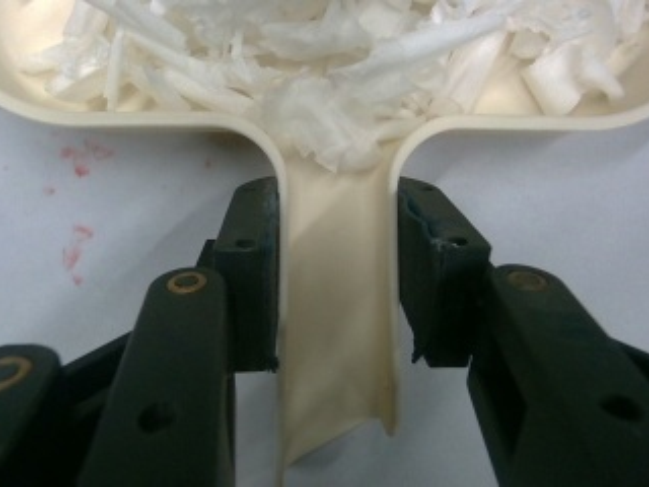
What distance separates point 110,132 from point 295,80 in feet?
0.162

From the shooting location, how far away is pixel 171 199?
4.38 inches

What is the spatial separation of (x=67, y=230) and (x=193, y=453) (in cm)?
9.2

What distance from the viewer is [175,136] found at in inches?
4.35

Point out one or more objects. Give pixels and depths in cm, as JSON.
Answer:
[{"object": "handle", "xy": [339, 283], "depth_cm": 9.8}, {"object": "bowl", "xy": [185, 120], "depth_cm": 8.7}]

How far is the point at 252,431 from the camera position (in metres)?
0.114

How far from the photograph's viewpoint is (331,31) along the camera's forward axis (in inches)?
3.77

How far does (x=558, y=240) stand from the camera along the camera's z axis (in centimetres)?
11.7

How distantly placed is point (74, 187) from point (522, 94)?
11.3cm

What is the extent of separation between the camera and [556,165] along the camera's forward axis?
116 mm

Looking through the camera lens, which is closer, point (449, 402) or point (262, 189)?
point (262, 189)

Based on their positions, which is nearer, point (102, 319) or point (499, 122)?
point (499, 122)

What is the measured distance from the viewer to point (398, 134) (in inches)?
3.87

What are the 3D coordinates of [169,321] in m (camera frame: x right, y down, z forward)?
(-0.019, 0.010, 0.053)

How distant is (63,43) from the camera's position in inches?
3.85

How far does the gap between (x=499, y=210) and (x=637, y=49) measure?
47mm

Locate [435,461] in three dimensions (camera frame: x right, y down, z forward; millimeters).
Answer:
(29, 58, 118)
